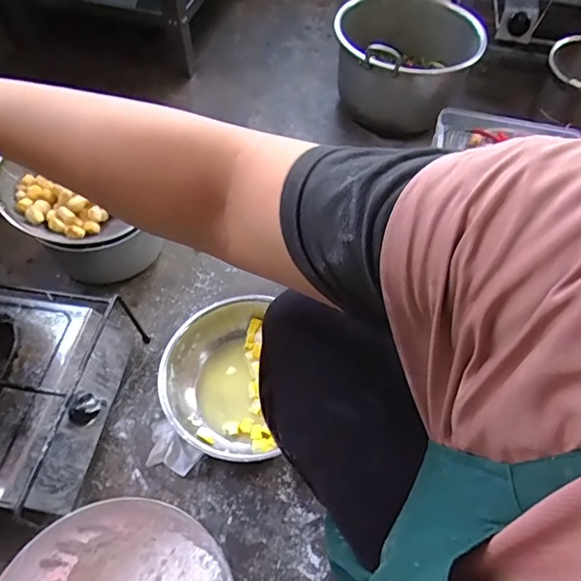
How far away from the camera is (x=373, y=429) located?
34.8 cm

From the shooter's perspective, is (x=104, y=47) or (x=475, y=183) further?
(x=104, y=47)

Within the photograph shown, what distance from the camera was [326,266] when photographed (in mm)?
265

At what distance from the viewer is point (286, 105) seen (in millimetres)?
1197

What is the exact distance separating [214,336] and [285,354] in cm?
42.9

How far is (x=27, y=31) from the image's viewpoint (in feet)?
3.958

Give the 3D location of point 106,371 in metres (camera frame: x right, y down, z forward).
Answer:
(-0.277, 0.123, 0.727)

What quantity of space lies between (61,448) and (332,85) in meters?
1.010

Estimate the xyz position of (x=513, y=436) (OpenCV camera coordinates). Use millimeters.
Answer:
(93, 61, 195)

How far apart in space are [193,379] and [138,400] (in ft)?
0.301

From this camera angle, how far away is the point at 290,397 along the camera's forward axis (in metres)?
0.381

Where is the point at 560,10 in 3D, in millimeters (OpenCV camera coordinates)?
(684, -709, 1201)

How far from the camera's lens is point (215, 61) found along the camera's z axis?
4.120 ft

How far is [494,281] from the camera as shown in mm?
188

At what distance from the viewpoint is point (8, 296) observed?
0.737m

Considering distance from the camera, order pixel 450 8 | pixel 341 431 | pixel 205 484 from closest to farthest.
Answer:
pixel 341 431 → pixel 205 484 → pixel 450 8

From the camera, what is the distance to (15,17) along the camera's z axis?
118.8cm

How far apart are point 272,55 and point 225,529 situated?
45.41 inches

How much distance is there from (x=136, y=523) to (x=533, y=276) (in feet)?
2.003

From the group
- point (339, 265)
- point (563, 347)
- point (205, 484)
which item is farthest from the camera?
point (205, 484)

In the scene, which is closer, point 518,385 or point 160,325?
point 518,385

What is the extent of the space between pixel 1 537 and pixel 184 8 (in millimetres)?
1086
